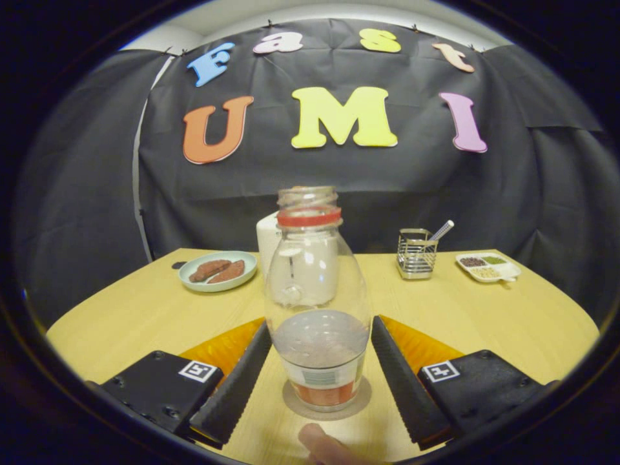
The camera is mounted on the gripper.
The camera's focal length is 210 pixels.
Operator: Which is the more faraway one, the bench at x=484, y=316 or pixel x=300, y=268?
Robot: Looks like the bench at x=484, y=316.
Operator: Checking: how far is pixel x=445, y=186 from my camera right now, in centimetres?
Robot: That's 58.6 centimetres.
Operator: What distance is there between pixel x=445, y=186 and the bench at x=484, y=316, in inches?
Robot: It comes to 20.5 inches.
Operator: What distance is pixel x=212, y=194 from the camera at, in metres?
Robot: The depth is 0.717 metres.
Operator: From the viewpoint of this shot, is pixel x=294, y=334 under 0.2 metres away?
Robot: yes
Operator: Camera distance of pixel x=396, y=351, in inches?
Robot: Looks like 3.6 inches.
